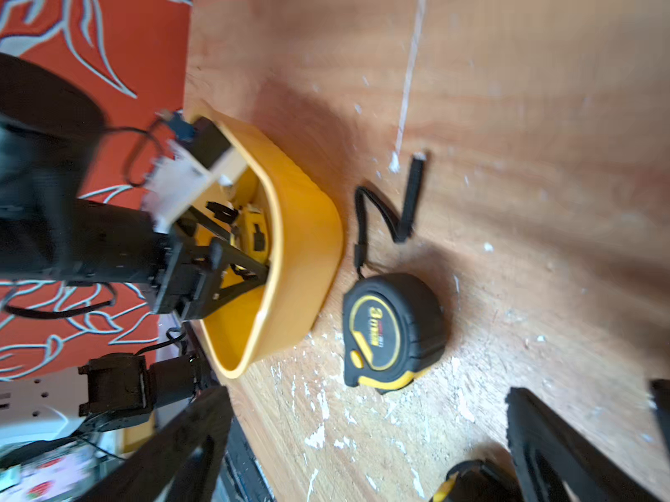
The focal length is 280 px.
Query: How far should the end effector advance along its axis to be level with the black tape measure? Measure in inches. Return JSON.
Result: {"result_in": 2.1}
Query: In the photo, does the black tape measure appear to the left of the hand? Return JSON.
Result: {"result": false}
